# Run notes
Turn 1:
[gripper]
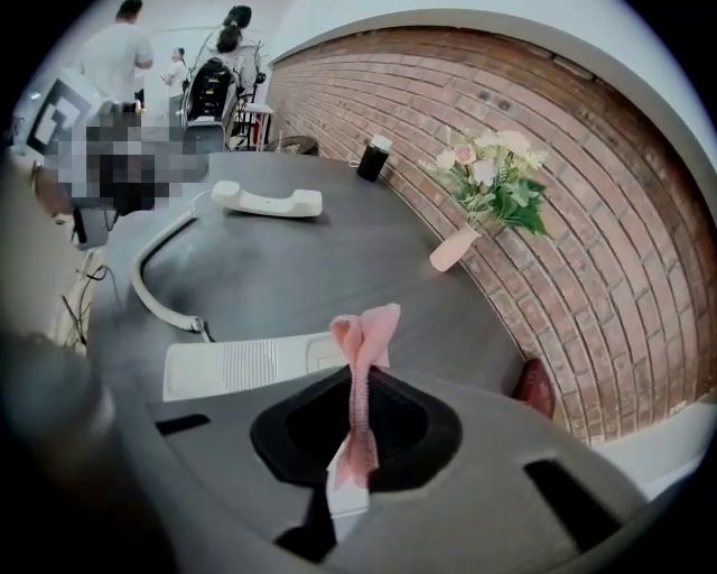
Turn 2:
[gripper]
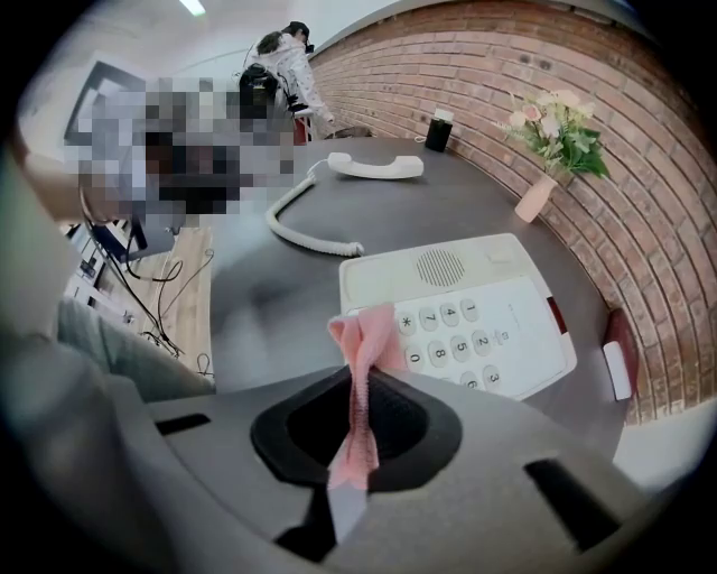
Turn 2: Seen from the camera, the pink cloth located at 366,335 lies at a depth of 10.8cm.
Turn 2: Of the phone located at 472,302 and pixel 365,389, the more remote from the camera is the phone located at 472,302.
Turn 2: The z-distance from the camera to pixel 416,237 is 24.5cm.
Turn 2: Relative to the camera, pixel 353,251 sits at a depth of 20.3cm.
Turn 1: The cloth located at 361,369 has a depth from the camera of 9.7cm.
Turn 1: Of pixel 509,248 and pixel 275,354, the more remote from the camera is pixel 509,248.
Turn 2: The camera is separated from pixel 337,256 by 21.1cm.
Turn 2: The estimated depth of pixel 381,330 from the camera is 10.9cm.
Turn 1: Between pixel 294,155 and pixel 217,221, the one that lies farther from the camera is pixel 294,155.
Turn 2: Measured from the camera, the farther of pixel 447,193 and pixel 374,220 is pixel 447,193.
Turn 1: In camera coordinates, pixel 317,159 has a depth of 53.2cm.
